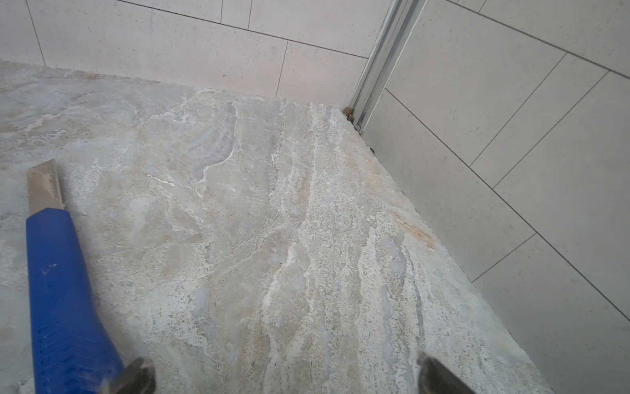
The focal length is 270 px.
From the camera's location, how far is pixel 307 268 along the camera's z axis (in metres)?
0.220

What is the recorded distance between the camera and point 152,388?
0.256 ft

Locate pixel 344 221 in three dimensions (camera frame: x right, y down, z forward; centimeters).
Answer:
(2.8, 2.5, 27.9)

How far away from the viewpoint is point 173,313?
6.21 inches

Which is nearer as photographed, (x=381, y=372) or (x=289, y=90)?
(x=381, y=372)

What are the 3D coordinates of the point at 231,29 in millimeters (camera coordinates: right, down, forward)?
(-117, -214, 378)

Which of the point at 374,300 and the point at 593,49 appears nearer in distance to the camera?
the point at 374,300

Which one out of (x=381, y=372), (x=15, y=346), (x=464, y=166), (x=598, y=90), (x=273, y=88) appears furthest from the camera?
(x=273, y=88)

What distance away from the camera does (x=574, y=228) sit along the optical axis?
27.8 centimetres

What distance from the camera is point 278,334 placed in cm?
17.4

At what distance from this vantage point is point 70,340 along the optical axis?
0.112 metres

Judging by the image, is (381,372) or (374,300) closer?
(381,372)

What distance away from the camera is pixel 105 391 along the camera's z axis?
6.1 cm

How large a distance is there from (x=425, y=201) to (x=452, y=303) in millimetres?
181

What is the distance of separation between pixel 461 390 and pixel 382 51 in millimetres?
472

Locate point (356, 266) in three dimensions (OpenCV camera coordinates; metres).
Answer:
(0.035, 0.058, 0.241)

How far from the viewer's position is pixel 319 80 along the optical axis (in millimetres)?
472

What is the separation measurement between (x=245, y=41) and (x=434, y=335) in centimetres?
40.4

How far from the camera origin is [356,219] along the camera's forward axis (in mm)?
288

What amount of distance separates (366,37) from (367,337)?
0.421m

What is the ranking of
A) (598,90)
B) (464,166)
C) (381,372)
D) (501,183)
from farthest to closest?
(464,166) > (501,183) > (598,90) > (381,372)

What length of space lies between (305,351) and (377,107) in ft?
1.356

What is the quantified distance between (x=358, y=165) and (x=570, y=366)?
27.2 cm
